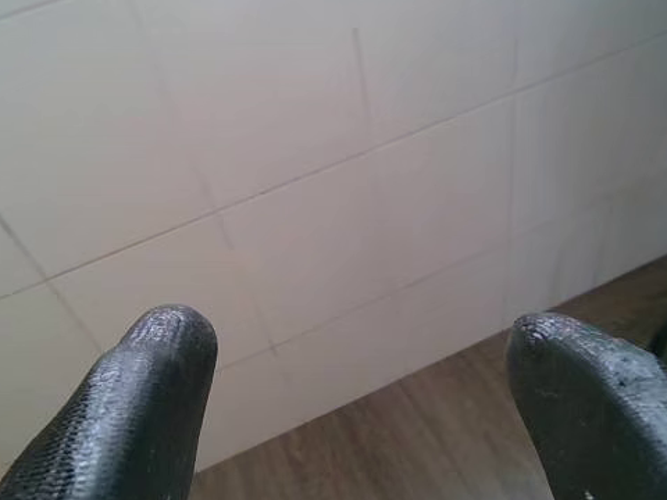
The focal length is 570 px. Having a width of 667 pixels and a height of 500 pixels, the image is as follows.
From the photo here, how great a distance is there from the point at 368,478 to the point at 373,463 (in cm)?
2.7

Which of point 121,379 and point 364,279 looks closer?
point 121,379

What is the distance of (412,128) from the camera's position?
2.259 feet

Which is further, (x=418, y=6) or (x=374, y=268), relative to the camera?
(x=374, y=268)

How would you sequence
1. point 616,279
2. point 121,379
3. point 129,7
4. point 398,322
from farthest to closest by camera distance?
point 616,279, point 398,322, point 129,7, point 121,379

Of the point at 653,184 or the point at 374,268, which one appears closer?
the point at 374,268

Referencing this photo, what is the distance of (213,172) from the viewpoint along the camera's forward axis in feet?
2.019

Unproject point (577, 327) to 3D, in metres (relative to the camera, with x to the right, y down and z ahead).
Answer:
(0.038, 0.012, 0.087)

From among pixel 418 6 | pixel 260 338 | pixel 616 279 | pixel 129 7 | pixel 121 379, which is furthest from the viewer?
pixel 616 279

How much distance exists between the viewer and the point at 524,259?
3.073 feet

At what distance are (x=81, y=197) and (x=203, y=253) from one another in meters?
0.154

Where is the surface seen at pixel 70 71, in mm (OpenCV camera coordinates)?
(-232, -157, 497)

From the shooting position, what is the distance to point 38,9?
0.462 m

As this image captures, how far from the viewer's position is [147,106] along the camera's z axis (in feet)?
1.780

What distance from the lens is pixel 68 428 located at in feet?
0.203

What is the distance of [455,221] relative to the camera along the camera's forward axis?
82.0 cm

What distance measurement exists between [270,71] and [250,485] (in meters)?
0.662

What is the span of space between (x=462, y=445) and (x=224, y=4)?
0.726 metres

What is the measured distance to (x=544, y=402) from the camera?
8.9 centimetres

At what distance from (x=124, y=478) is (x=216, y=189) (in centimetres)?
58.9

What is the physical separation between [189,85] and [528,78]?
424mm

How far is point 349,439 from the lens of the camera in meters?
0.937

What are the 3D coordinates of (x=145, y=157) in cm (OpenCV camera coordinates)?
(-19.1, -9.3, 57.3)
